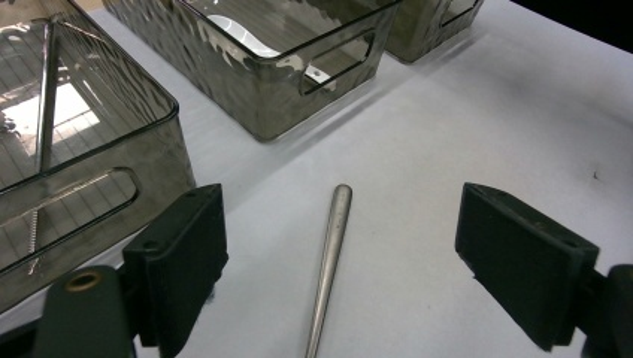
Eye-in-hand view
Relative to the camera, the spot at 164,151 sits at a depth of 170 millimeters.
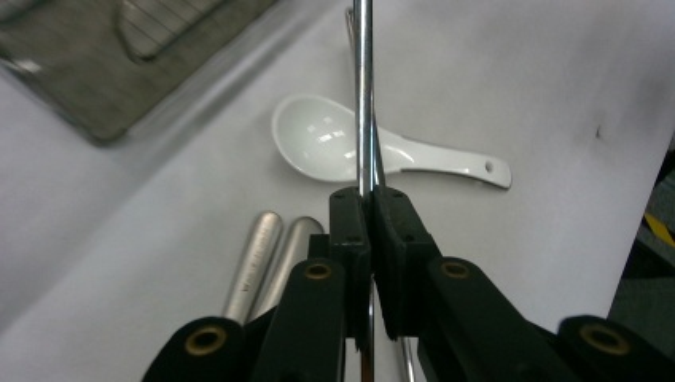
Relative to the camera, the spot at 449,54 sits at a depth of 220 millimeters.
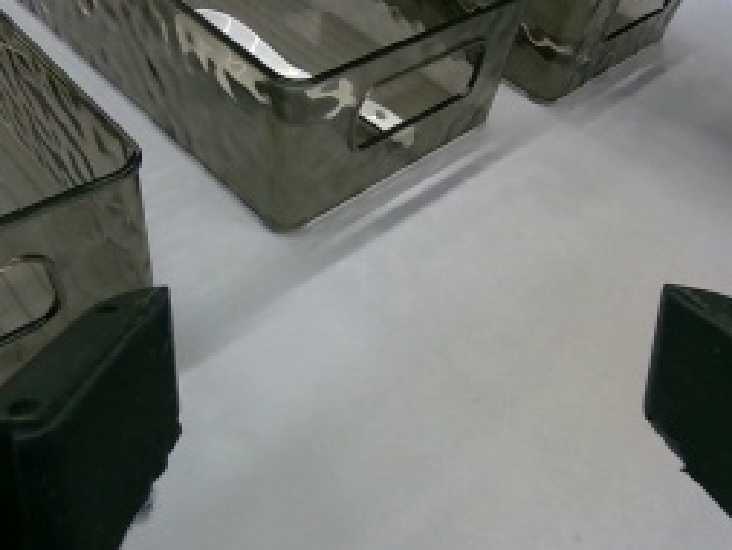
Relative to the camera, the spot at 175,79 sits at a depth of 269 millimeters.
